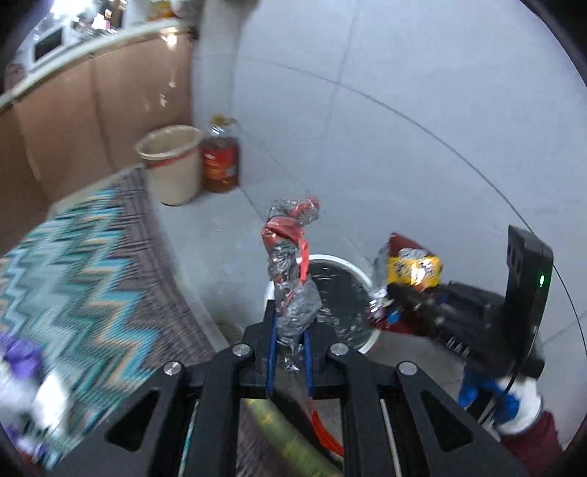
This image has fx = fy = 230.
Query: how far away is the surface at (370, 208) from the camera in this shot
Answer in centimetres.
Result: The surface at (370, 208) sits about 42.4 cm away.
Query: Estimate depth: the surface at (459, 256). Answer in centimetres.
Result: Around 28.2 cm.
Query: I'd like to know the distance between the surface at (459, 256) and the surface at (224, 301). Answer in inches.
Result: 25.5 in or so.
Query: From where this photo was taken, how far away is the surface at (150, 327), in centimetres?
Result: About 17.0 cm.
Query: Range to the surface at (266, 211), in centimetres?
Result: It's roughly 88.0 cm from the lens.
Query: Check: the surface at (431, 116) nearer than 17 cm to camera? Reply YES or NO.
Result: NO
